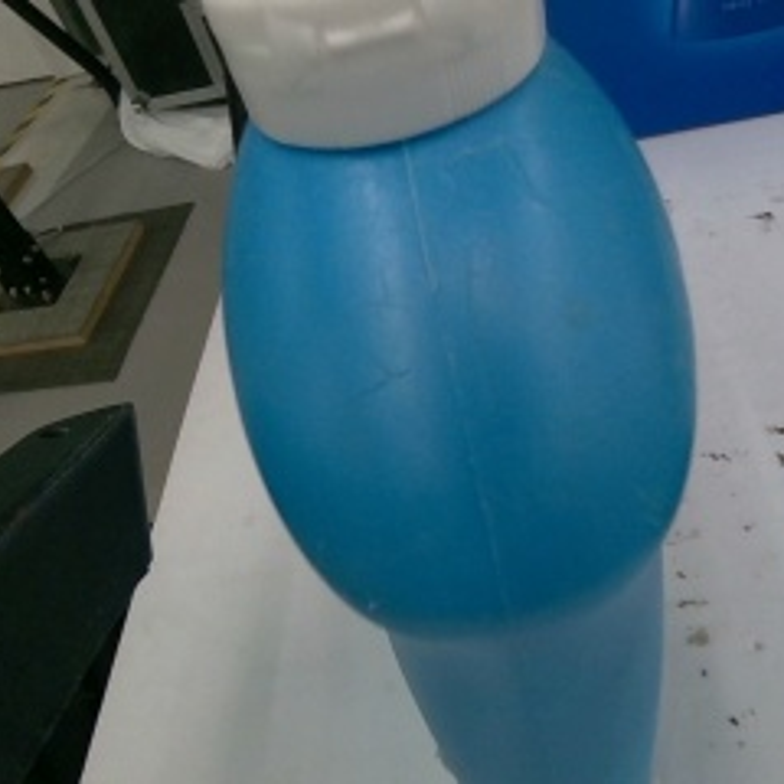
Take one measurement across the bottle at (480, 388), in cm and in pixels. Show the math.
True span ≈ 4.8 cm
Edge pixels: (239, 404), (692, 374)
Span in the image = √((692 − 239)² + (404 − 374)²) = 454 px
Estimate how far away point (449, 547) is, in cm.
6.9
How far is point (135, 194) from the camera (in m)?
1.841
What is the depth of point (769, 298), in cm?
27.5
